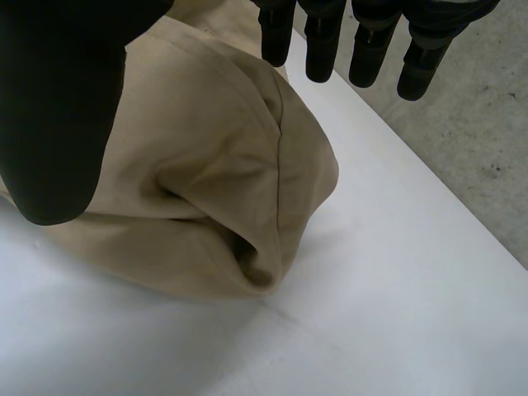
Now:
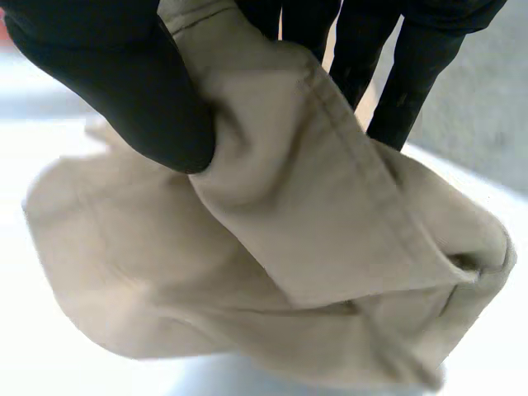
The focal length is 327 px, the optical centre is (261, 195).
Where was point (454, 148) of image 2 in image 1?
[448, 163]
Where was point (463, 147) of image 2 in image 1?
[457, 165]
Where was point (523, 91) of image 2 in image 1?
out of view
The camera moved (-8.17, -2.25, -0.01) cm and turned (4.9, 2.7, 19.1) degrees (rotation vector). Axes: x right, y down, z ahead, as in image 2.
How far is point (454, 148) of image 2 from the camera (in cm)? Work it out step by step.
In image 1: (448, 163)
Lens distortion: small
Without the rotation = (448, 163) rotated by (-4.9, -2.7, -19.1) degrees = (411, 136)
Parallax in x = 411 - 454 = -43 px
Pixels from centre = 411 - 261 = 150 px
Depth = (focal length × move right - pixels from centre × move ahead) / parallax = (327 × (-8.17) - 150 × (-0.01)) / (-43) = (-2671.59 - (-1.5)) / (-43) = -2670.09 / (-43) = 62.1 cm
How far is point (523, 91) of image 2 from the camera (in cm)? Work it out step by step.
In image 1: out of view, so can't triangulate
Depth ≈ 52.9 cm
